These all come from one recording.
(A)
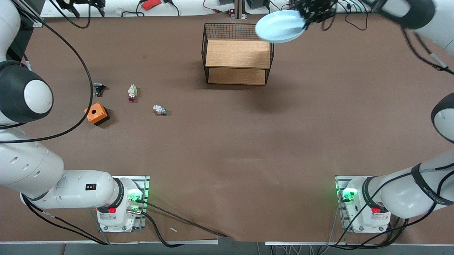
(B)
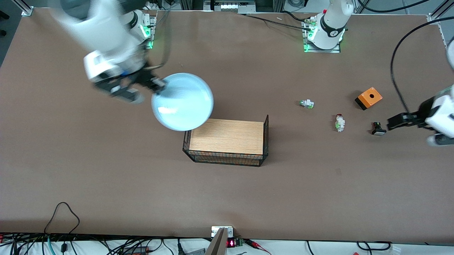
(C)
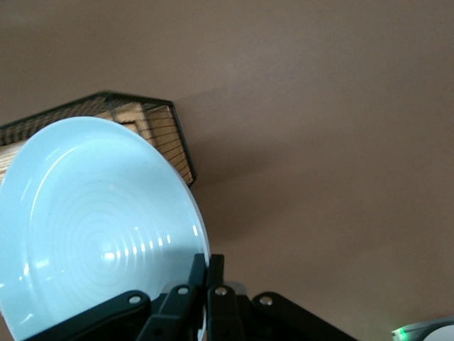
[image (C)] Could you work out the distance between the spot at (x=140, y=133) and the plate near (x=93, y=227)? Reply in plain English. Straight line: 191 mm.
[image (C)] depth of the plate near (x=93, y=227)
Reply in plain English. About 212 mm.
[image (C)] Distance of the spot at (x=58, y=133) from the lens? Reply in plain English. About 189 mm from the camera.
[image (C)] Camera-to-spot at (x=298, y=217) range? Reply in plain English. Looks like 549 mm.
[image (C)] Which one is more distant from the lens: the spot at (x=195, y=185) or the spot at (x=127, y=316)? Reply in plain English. Probably the spot at (x=195, y=185).
